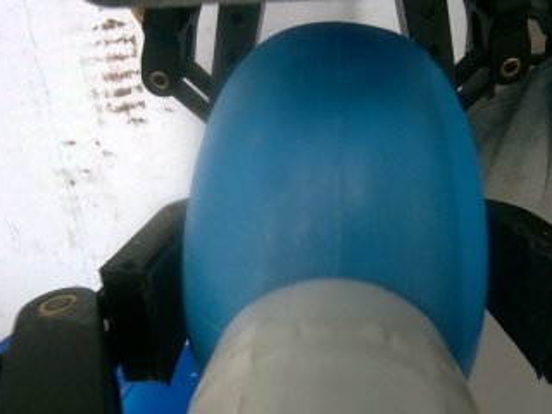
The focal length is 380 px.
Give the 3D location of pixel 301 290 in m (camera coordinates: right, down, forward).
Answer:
(0.004, 0.014, 0.062)

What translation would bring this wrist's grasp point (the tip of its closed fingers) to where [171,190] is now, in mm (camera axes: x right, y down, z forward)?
(-99, -20, 186)

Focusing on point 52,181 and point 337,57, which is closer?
point 337,57

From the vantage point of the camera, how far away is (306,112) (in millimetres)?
67

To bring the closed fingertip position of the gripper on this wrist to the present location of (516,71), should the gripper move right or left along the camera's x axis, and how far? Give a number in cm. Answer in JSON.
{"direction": "right", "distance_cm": 3.7}

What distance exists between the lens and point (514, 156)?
0.369 meters

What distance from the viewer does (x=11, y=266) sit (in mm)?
347

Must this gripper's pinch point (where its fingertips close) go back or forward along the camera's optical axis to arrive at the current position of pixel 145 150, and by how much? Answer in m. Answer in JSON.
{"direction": "forward", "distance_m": 0.180}

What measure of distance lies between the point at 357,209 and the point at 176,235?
4.4 centimetres

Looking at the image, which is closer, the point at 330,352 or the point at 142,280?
the point at 330,352

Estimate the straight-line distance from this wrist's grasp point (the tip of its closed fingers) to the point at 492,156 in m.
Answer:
0.349

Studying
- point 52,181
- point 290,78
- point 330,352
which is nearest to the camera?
point 330,352

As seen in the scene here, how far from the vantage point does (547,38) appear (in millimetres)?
388

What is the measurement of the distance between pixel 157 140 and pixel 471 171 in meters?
0.256

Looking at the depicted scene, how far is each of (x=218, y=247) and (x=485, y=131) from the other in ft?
1.376

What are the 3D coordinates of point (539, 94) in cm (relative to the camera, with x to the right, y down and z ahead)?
(27.6, -11.9, 37.1)

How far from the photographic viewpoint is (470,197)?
0.068 metres

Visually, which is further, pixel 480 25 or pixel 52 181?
pixel 52 181

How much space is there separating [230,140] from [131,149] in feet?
0.809

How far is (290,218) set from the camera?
0.065 m

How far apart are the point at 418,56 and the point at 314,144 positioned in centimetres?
3.0

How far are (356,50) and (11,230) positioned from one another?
1.186 feet

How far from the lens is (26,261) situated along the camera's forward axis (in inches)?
13.50

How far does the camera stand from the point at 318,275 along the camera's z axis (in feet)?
0.210

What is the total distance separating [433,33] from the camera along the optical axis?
0.081 meters

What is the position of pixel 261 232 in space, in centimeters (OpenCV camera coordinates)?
(-0.2, 0.4, 6.6)

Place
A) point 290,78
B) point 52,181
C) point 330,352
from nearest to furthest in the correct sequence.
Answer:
point 330,352 → point 290,78 → point 52,181
